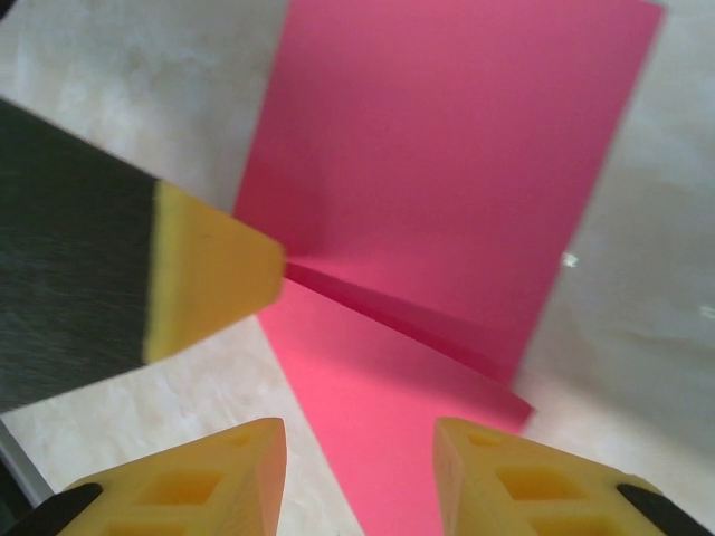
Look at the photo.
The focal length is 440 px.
Operator: Before approaching the sheet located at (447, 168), how far must I move horizontally and vertically to be lined up? Round it.
Robot: right: 3 cm, then up: 4 cm
Operator: I need the approach-axis distance from the fingertips to the sheet. Round it.
Robot: roughly 7 cm
